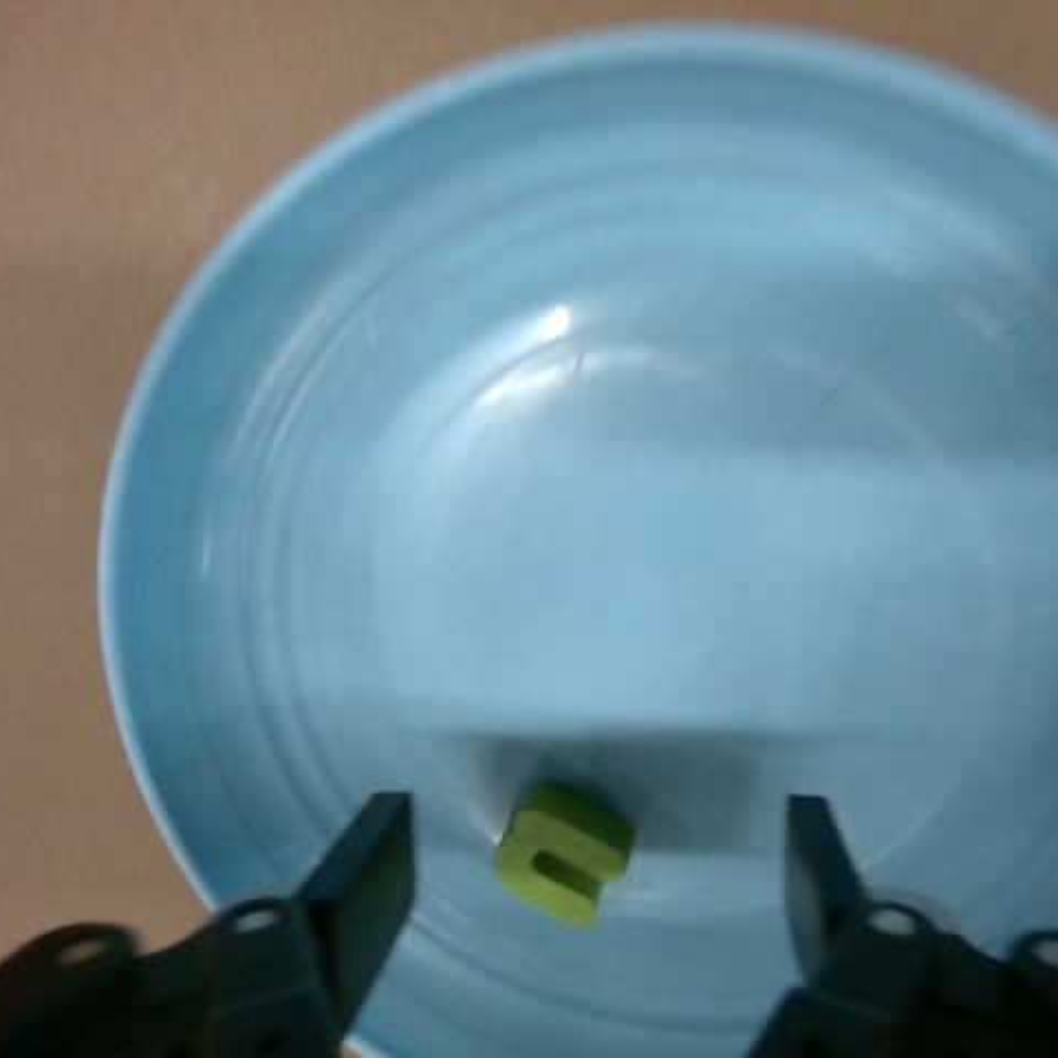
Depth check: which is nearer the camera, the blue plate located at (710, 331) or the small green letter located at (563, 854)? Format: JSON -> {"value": "blue plate"}
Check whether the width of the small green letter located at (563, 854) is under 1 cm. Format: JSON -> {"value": false}
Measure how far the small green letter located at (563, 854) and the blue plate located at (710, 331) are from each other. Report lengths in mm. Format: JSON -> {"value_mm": 103}
